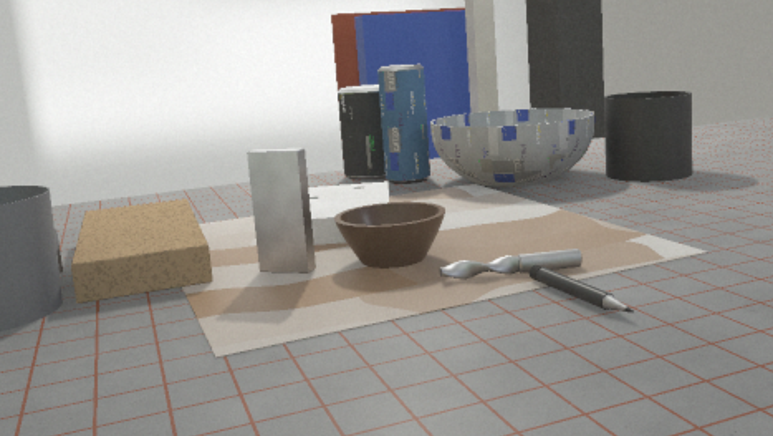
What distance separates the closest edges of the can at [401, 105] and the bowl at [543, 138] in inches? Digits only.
0.4
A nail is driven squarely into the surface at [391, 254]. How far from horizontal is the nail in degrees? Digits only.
30
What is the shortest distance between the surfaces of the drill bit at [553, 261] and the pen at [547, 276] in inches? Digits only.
0.4
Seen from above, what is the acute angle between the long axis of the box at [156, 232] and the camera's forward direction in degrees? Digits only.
17
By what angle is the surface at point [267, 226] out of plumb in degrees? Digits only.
0
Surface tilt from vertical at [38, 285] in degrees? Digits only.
2
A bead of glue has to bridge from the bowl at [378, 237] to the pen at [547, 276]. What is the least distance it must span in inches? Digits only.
3.2
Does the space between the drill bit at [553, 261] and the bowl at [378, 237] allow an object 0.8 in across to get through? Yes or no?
Yes
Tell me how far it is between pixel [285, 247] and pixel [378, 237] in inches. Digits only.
2.8
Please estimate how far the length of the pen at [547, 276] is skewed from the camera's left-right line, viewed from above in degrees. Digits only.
67
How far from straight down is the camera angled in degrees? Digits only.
78
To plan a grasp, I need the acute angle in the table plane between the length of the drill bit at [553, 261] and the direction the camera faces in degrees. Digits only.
85
